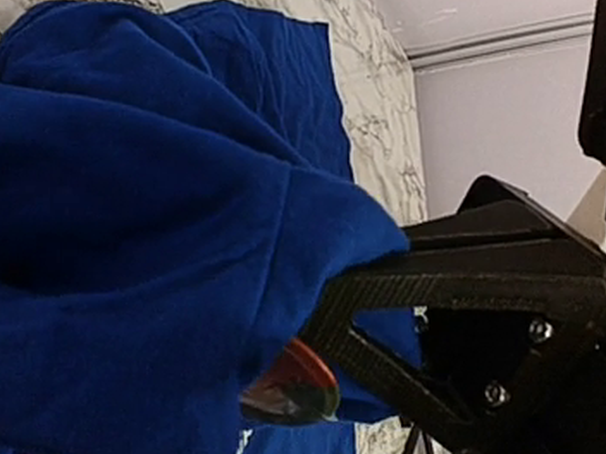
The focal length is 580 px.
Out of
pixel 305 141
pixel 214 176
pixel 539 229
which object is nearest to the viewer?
pixel 214 176

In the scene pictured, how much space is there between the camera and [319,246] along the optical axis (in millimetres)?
107

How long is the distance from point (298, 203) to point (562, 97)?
86.1 cm

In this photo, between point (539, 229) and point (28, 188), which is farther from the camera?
point (539, 229)

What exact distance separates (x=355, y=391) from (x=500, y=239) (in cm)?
5.3

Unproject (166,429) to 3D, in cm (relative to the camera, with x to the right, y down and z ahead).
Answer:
(-2.0, 3.0, 8.2)

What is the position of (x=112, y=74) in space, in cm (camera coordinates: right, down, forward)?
(-5.2, -4.1, 14.9)

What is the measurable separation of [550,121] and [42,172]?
856mm

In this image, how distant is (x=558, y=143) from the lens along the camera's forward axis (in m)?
0.826

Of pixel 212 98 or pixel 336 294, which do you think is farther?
pixel 212 98

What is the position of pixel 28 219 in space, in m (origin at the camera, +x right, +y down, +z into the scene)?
(-0.064, -0.001, 0.126)

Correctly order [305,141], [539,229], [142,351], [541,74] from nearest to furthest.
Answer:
[142,351]
[539,229]
[305,141]
[541,74]

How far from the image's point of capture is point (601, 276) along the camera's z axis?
129 millimetres

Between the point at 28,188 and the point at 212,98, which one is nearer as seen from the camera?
the point at 28,188

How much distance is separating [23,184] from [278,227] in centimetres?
6.6

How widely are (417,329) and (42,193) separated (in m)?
0.107

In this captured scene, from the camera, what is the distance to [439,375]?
0.513 feet

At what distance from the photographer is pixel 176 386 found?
3.40 inches

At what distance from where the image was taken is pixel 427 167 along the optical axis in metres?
0.907

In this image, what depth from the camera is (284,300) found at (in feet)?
0.319

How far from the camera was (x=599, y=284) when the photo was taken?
12.8 cm

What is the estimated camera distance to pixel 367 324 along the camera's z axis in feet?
0.453
